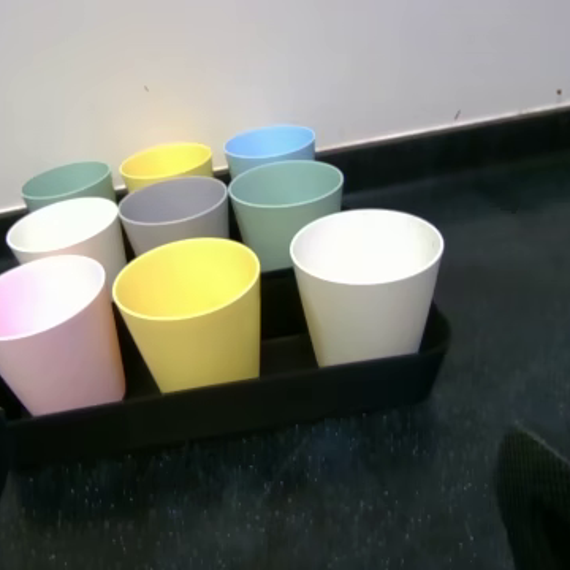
1. I'm about to grab the yellow cup at 189,285. How wide is it?
2.5 inches.
2. How wide must the gripper open to fit around the white cup at 364,252?
2.6 inches.
3. Tell me how far into the scene the black tray sits, measured from the camera.
10.4 inches.
